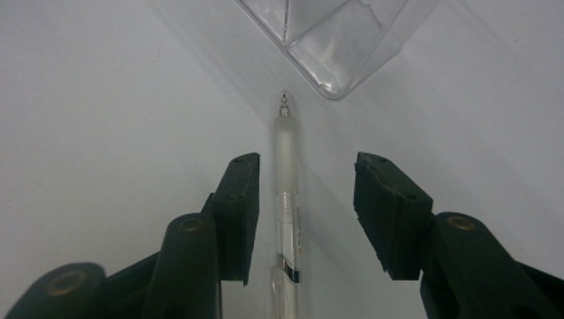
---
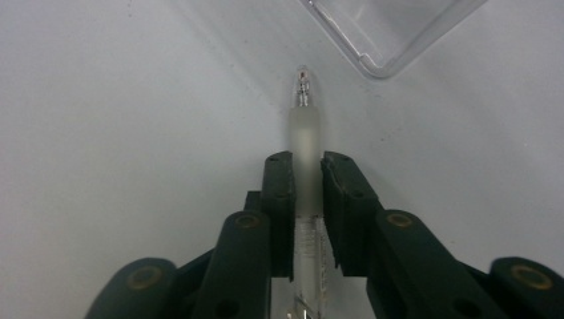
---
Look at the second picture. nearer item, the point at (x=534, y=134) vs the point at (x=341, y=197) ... the point at (x=341, y=197)
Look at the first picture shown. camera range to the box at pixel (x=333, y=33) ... 16 cm
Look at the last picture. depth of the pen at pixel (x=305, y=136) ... 9 cm
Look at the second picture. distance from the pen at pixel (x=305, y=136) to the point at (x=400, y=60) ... 5 cm
